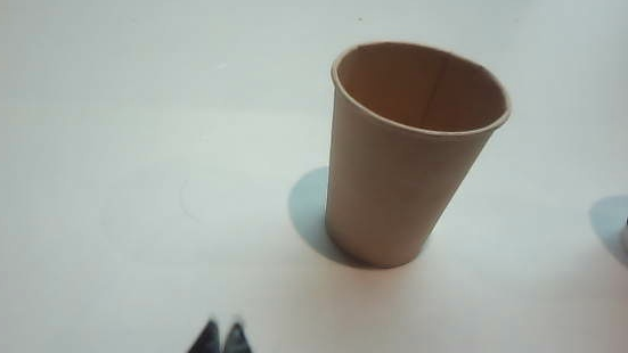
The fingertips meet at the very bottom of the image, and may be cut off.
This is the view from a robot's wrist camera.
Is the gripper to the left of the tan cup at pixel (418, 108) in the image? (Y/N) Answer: Y.
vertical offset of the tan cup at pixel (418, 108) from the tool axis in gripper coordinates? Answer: Down 1.4 inches.
